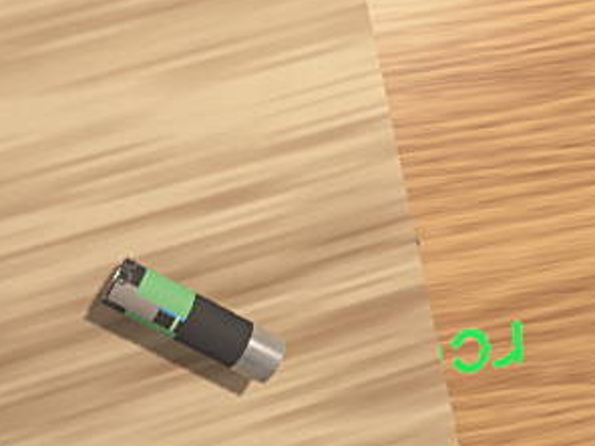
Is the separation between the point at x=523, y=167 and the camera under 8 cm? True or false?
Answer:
False.
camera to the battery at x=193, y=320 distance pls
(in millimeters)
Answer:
144 mm.
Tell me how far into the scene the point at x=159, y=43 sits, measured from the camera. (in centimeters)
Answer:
15.4 cm.
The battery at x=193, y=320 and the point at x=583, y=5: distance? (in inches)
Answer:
5.7 in.
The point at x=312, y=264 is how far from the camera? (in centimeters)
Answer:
16.8 cm.
